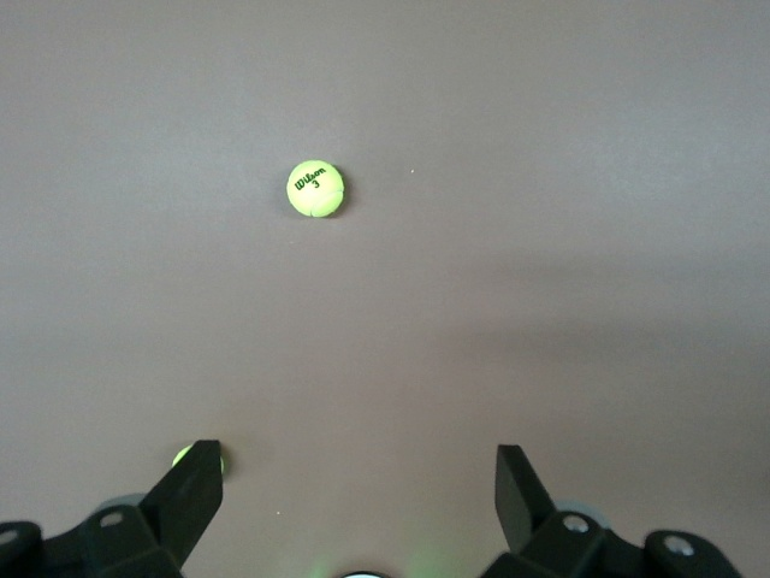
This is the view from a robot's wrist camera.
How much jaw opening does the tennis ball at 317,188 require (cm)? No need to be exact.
7 cm wide.
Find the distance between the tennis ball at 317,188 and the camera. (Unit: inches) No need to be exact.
Estimated at 22 in.
